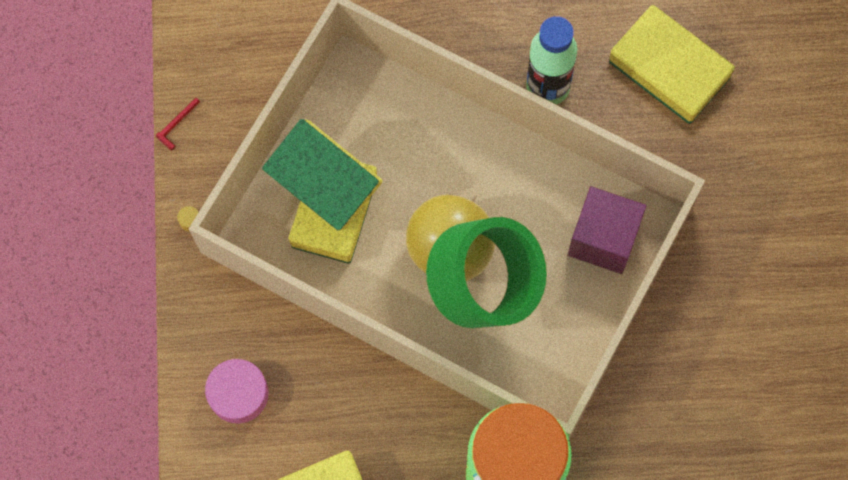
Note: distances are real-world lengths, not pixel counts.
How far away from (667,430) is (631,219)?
0.629 feet

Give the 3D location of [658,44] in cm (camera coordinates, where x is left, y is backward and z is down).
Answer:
(-22.2, -153.9, -18.5)

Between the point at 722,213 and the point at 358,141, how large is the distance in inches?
13.69

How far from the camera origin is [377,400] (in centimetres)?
146.9

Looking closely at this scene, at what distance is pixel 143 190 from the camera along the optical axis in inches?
98.10

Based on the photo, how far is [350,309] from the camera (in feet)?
4.65

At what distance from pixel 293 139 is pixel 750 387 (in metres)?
0.47

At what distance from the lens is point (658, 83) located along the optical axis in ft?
5.01

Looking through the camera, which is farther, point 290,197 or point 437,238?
point 290,197

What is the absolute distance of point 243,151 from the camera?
1.46 metres

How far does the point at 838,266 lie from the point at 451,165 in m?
0.37

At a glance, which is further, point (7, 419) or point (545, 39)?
point (7, 419)

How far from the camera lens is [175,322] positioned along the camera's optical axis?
1.49 m

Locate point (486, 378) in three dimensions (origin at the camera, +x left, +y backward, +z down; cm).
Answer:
(-5.6, -147.1, 12.5)

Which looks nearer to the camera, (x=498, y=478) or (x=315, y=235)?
(x=498, y=478)

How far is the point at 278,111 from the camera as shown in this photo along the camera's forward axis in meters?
1.50

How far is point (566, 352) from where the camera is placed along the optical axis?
4.845 ft
